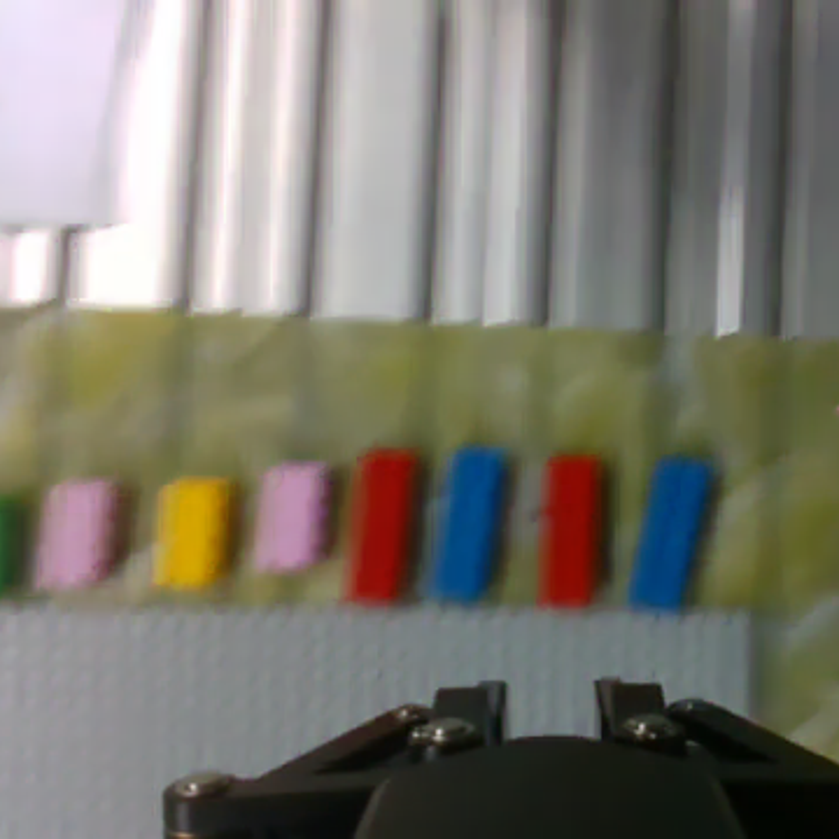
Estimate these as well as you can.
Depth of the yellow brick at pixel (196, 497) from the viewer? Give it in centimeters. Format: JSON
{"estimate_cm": 32}

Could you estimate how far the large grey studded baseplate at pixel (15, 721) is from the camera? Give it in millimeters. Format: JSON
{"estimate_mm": 311}

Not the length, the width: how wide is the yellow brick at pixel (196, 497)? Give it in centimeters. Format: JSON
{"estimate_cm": 2}

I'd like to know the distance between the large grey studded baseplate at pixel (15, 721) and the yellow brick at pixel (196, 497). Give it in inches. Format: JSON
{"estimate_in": 3}

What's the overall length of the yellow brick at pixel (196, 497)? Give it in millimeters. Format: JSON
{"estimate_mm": 33}

